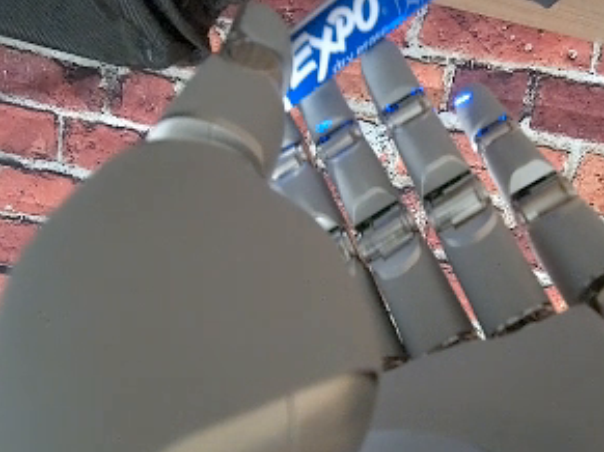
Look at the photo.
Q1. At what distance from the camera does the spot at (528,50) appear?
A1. The camera is separated from the spot at (528,50) by 47.7 centimeters.

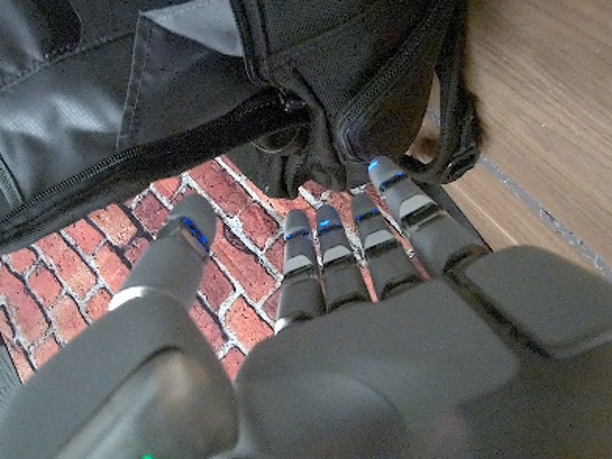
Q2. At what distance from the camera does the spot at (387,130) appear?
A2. The camera is separated from the spot at (387,130) by 21.2 centimeters.

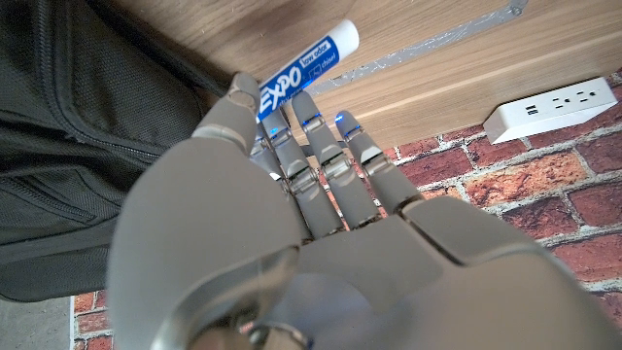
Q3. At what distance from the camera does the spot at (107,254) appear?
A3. The camera is separated from the spot at (107,254) by 27.0 centimeters.

